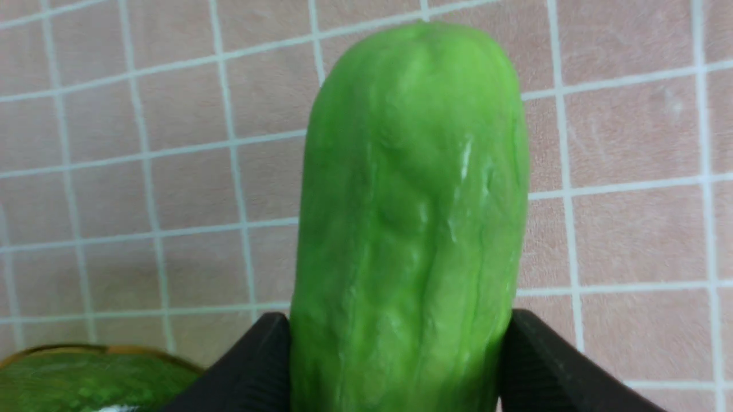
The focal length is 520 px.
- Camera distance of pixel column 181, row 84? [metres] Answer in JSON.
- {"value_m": 0.202}
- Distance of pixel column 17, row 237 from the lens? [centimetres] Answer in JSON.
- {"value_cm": 23.4}
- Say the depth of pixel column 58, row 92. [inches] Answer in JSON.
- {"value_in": 8.6}
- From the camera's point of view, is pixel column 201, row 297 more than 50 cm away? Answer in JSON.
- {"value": false}
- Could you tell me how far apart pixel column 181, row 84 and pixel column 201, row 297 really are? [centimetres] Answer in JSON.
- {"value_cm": 8.5}
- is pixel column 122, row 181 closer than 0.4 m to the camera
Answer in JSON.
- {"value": true}
